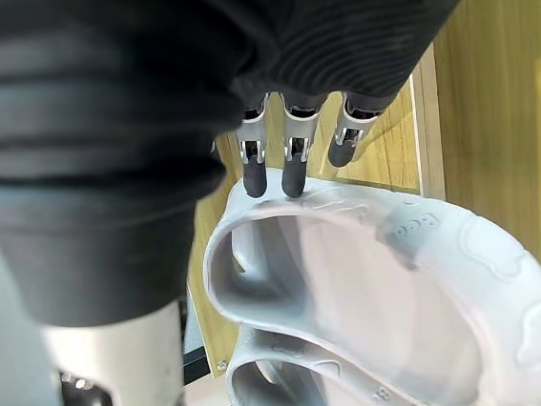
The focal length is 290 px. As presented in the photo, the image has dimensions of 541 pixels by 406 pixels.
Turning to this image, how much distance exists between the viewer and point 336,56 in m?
0.067

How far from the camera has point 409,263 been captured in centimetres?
9.6

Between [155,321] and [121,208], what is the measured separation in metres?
0.026

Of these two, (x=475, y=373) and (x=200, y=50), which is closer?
(x=200, y=50)

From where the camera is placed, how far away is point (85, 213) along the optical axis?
0.143 ft

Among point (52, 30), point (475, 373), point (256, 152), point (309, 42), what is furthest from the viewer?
point (256, 152)

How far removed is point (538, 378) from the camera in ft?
0.262

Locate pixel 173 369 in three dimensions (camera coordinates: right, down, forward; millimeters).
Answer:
(-22, 37, 64)

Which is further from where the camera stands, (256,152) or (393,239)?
(256,152)

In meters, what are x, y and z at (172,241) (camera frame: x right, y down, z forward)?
(-0.019, 0.007, 0.055)

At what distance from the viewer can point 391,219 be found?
4.06 inches

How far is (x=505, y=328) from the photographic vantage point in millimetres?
89

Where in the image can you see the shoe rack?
(485, 81)

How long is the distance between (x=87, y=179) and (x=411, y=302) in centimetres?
11.4

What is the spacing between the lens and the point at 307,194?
13.2cm

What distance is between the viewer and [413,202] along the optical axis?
0.348ft

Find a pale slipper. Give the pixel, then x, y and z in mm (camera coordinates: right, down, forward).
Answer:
(427, 253), at (53, 17, 96)

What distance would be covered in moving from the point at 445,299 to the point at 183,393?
89 millimetres
